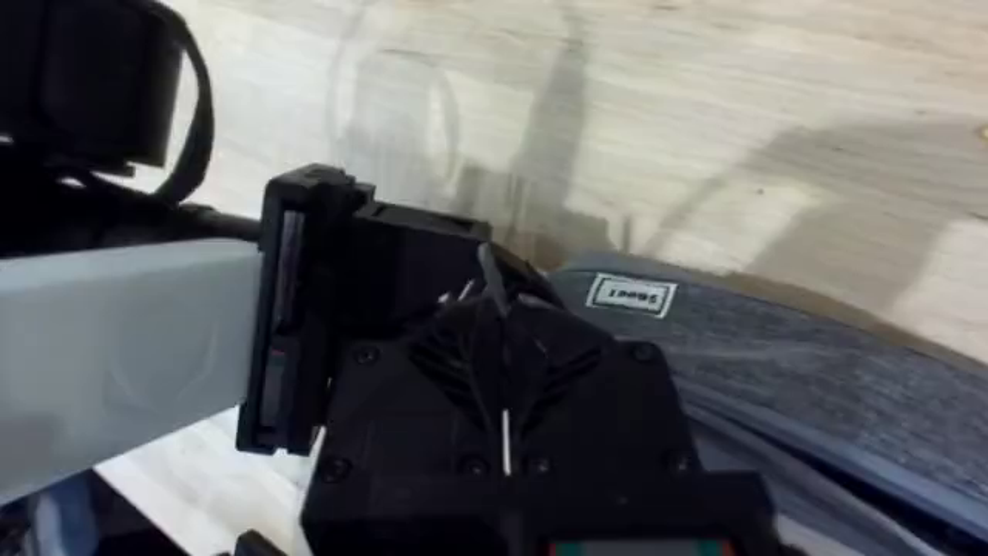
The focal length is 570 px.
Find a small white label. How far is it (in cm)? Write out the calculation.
Location: (619, 292)
Opposite edges: (589, 290), (671, 301)
Size in the image = √((671 − 589)² + (301 − 290)²) = 83 px
True size ≈ 3.6 cm
Distance = focal length × true size ÷ size in the image = 570 × 3.6 ÷ 83 = 24.7 cm
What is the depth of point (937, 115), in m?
0.233
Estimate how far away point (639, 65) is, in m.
0.286
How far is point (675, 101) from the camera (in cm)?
28.0
